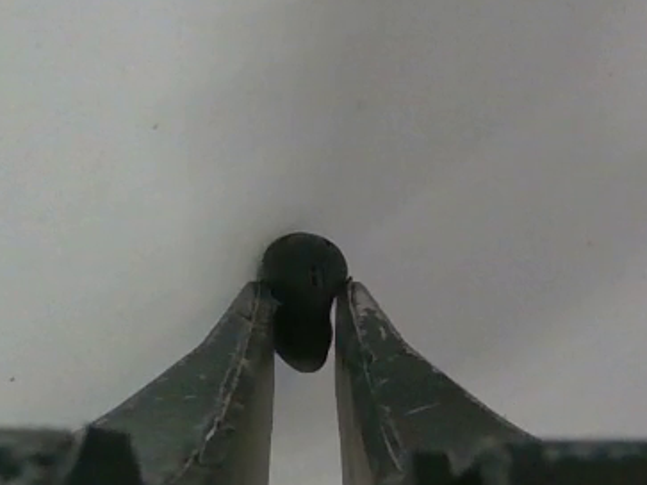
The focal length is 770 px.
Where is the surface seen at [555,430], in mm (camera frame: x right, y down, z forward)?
(75, 61, 253)

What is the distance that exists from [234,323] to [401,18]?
0.226 ft

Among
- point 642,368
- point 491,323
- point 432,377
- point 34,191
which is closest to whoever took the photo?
point 432,377

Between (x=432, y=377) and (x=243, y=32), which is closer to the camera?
(x=432, y=377)

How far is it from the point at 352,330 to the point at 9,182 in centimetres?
5.6

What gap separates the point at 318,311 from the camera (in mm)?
146

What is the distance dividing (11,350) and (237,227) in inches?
1.75

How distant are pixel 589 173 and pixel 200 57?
12.3 cm

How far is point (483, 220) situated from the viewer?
186 mm

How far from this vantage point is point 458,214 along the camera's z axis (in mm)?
180

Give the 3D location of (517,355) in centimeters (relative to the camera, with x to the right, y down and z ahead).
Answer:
(5.5, 3.2, 22.0)

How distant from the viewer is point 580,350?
0.241 metres

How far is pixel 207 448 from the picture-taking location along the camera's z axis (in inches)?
2.81

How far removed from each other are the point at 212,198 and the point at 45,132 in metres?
0.033

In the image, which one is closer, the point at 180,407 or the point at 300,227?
the point at 180,407

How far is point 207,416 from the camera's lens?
83 millimetres

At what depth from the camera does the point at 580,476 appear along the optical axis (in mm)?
33

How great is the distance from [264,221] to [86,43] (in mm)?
49

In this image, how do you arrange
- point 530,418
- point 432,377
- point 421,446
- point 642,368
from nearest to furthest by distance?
point 421,446
point 432,377
point 530,418
point 642,368

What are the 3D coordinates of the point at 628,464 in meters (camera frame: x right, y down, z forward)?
(0.013, 0.010, 0.034)

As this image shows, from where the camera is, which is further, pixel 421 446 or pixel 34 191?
pixel 34 191

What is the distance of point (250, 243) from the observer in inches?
5.76

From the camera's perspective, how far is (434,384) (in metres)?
0.094
